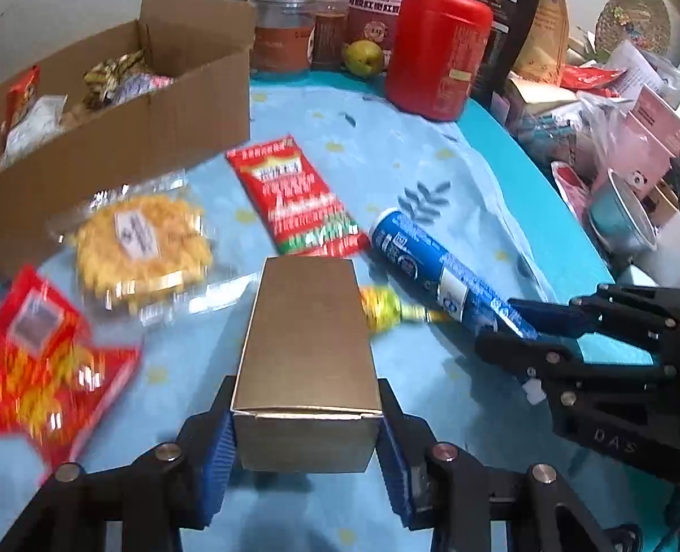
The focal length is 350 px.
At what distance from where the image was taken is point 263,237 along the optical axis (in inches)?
8.56

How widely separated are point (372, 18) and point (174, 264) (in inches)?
16.27

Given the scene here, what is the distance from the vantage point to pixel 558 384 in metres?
0.123

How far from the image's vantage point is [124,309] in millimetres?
155

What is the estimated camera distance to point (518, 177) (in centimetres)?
30.8

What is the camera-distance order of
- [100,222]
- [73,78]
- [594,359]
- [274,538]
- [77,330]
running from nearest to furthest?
[274,538]
[77,330]
[100,222]
[594,359]
[73,78]

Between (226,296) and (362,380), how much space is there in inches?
4.42

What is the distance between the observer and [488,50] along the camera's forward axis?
356mm

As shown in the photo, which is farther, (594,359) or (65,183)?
(594,359)

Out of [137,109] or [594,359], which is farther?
[594,359]

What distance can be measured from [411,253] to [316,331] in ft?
0.333

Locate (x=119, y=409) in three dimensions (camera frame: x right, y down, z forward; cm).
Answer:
(-11.0, 6.7, 14.0)

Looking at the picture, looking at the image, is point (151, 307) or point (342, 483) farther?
point (151, 307)

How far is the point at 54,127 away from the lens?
0.713 ft

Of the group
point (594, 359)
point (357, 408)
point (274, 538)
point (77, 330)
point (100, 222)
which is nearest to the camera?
point (357, 408)

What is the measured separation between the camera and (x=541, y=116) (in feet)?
1.108

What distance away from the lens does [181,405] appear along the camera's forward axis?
0.149 m

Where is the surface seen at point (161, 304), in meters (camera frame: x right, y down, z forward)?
(-0.094, 0.014, 0.165)

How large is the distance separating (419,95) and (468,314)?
0.867ft

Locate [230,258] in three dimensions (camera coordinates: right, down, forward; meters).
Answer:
(-0.066, -0.011, 0.204)

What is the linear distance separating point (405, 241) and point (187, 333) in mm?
133

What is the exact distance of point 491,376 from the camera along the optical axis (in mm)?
185

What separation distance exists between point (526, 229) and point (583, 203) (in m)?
0.149
